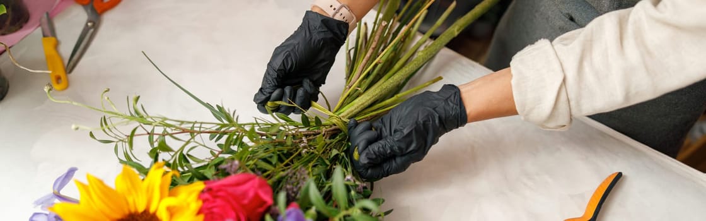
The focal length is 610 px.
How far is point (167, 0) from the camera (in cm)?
118.1
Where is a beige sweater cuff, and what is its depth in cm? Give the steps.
Position in the image: (540, 87)
Edges: (529, 45), (551, 129)
Apparent size = √((551 - 529)² + (129 - 45)²) = 87 px
Actual size ≈ 11.8 cm
Depth = focal length · actual size / apparent size = 610 · 11.8 / 87 = 82.7 cm
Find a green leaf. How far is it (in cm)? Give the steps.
Position in the image: (188, 93)
Edges: (142, 53), (222, 120)
Apparent size = √((222 - 142)² + (120 - 53)²) = 104 px
Actual size ≈ 14.1 cm
Depth = focal length · actual size / apparent size = 610 · 14.1 / 104 = 82.7 cm
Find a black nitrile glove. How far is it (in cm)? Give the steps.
Position in the image: (405, 132)
Edges: (353, 163), (459, 98)
Apparent size = √((459 - 353)² + (163 - 98)²) = 124 px
Actual size ≈ 17.7 cm
Depth = focal length · actual size / apparent size = 610 · 17.7 / 124 = 87.1 cm
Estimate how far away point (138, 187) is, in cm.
63.0
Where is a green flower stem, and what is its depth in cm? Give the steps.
Position in the image: (399, 96)
Edges: (362, 113), (442, 77)
Apparent size = √((442 - 362)² + (113 - 77)²) = 88 px
Actual size ≈ 14.0 cm
Depth = focal length · actual size / apparent size = 610 · 14.0 / 88 = 97.0 cm
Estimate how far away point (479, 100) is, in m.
0.869
